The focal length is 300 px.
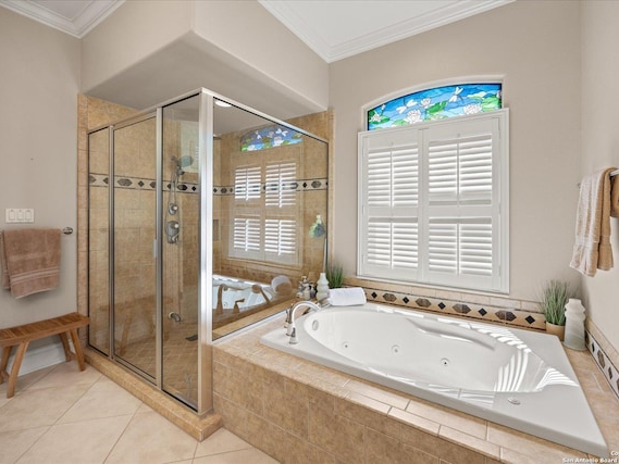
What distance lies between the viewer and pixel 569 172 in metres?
1.91

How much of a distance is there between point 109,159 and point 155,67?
0.86 metres

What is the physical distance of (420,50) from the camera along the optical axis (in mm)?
2422

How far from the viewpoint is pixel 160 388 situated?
6.48 ft

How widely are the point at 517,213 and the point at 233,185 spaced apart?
196 centimetres

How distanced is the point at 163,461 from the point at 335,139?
263 cm

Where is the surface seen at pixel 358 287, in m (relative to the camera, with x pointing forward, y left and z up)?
(2.67, -0.44, -0.50)

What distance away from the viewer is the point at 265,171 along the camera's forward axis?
227cm

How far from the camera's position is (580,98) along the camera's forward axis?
6.15 feet

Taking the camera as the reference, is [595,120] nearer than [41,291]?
Yes

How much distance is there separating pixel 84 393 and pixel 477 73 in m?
3.61

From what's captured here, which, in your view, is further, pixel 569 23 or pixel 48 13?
pixel 48 13

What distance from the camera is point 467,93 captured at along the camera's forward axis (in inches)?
90.9

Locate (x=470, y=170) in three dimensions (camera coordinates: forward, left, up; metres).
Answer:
(2.19, -1.18, 0.46)

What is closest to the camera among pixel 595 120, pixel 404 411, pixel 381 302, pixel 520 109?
pixel 404 411

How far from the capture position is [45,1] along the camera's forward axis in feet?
7.12

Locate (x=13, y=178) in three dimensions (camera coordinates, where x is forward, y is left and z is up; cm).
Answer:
(220, 219, 40)

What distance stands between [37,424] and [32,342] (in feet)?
2.86

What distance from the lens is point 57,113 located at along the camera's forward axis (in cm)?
240

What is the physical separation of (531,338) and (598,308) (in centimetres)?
38

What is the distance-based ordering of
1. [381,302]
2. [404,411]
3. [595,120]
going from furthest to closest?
[381,302] → [595,120] → [404,411]

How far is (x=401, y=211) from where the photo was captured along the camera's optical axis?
97.7 inches
